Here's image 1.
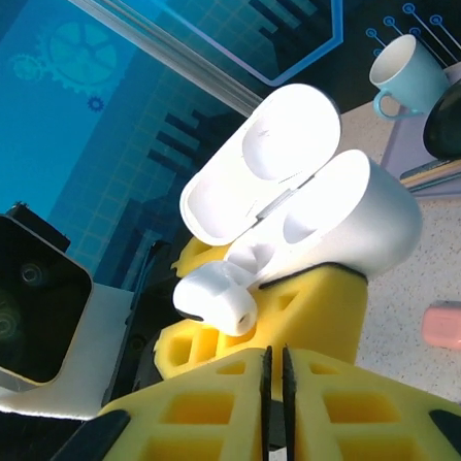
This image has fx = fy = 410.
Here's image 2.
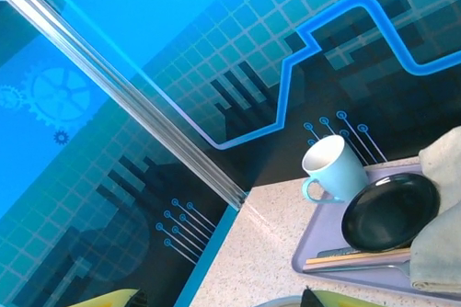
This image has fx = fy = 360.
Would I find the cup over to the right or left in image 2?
right
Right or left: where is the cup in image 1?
right
